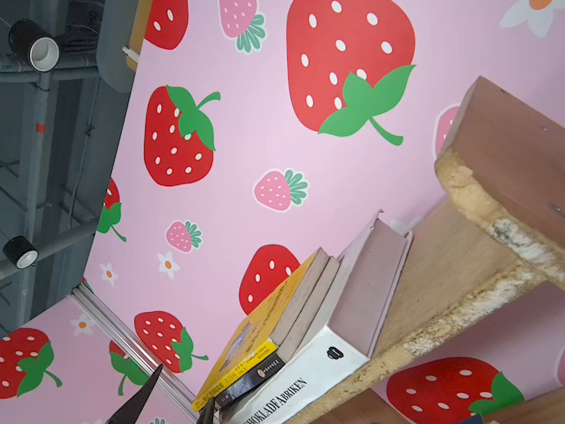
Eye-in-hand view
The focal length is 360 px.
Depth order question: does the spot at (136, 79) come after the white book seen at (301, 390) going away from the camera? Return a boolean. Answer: True
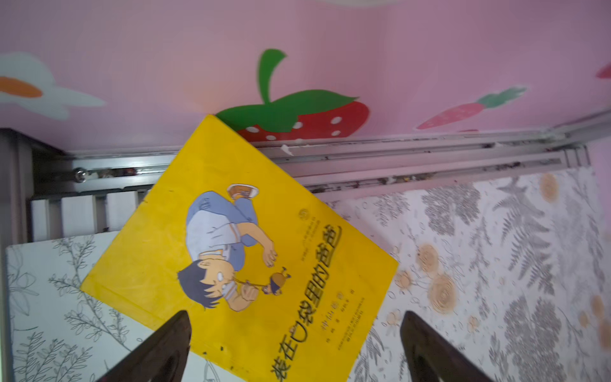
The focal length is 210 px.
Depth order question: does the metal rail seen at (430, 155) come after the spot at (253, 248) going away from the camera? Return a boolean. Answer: True
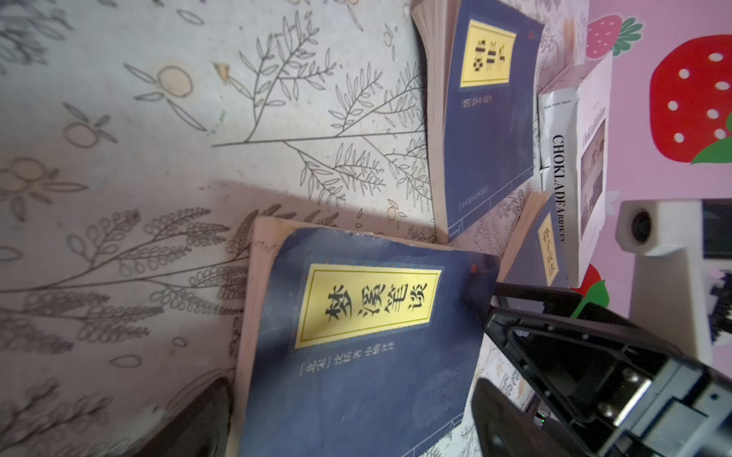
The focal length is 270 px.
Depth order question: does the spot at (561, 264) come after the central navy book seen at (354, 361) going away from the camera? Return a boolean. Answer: True
